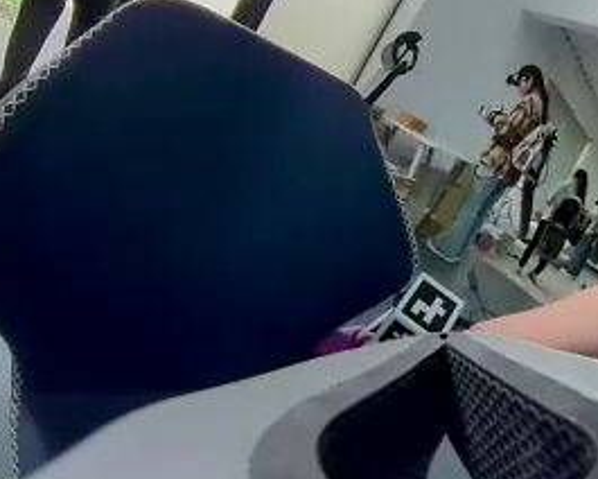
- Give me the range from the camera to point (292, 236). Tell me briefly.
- Roughly 37.2 cm from the viewpoint.
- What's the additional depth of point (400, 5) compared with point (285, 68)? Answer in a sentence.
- My estimate is 193.4 cm.
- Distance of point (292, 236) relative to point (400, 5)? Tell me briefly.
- Looks like 276.2 cm.
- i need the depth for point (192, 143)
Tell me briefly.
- Estimated at 31.2 cm.
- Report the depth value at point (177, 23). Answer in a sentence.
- The depth is 27.5 cm.
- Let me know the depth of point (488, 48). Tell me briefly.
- 251.9 cm.
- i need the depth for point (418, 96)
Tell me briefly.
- 261.4 cm from the camera.
